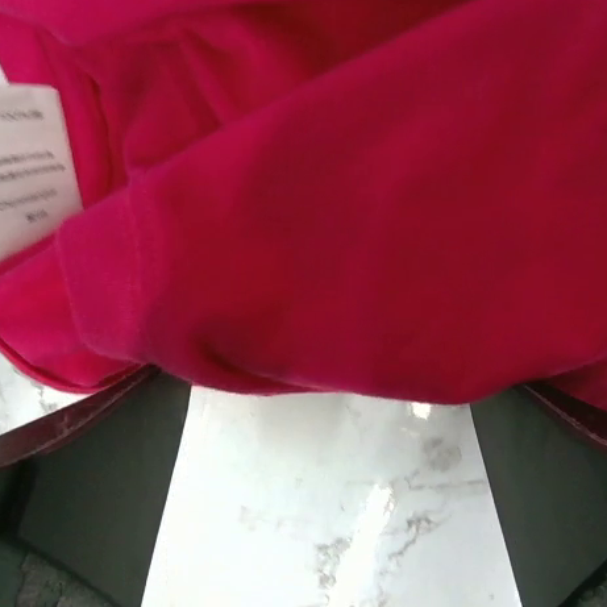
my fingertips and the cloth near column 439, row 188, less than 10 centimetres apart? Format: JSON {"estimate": true}
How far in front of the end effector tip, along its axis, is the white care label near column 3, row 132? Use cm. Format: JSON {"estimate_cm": 3.5}
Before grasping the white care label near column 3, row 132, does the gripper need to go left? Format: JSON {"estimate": true}
